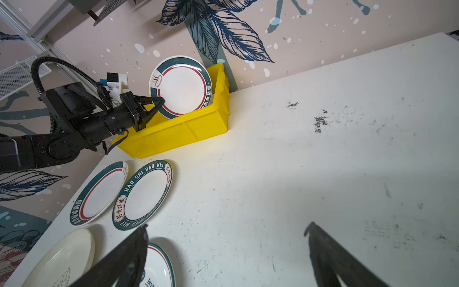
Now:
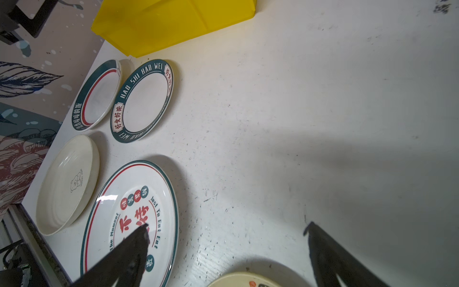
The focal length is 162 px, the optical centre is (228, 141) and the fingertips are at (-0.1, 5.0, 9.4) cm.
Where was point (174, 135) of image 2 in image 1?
[171, 218]
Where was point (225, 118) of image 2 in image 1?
[212, 199]
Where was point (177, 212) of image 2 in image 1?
[175, 284]
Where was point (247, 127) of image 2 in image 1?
[228, 204]
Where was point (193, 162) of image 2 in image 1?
[187, 239]
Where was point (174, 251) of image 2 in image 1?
out of view
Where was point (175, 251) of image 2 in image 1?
out of view
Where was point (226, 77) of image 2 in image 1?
[211, 170]
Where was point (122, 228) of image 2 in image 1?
out of view
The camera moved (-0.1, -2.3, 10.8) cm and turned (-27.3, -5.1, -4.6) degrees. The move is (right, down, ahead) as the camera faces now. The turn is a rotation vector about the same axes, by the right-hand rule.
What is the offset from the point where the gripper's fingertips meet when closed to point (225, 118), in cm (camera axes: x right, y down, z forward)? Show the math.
In image 1: (212, 199)
Lens distortion: small
Corrected for the turn = (212, 199) rotated by (27.3, 5.1, 4.6) degrees = (226, 119)
Disparity in x = 226 - 225 = 1 px, too small to triangulate
Estimated depth ~ 24.6 cm
Right of the camera ~ -0.5 cm
Down from the camera ~ -3.2 cm
From the fingertips = (right, down, depth) - fingertips = (-0.5, -3.2, 24.6) - (-0.1, 5.0, 9.4) = (-0.4, -8.2, 15.2) cm
Is that point where the fingertips would close? no
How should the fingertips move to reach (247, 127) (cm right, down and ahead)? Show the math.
In image 1: (228, 204)
Lens distortion: small
Corrected for the turn = (228, 204) rotated by (27.3, 5.1, 4.6) degrees = (241, 124)
Disparity in x = 241 - 247 = -6 px, too small to triangulate
Estimated depth ~ 22.5 cm
Right of the camera = (x - centre x) * depth / focal length = (247 - 228) * 22.5 / 162 = 2.6 cm
Down from the camera = (y - centre y) * depth / focal length = (127 - 141) * 22.5 / 162 = -1.9 cm
From the fingertips = (right, down, depth) - fingertips = (2.6, -1.9, 22.5) - (-0.1, 5.0, 9.4) = (2.7, -6.9, 13.1) cm
Is that point where the fingertips would close? no
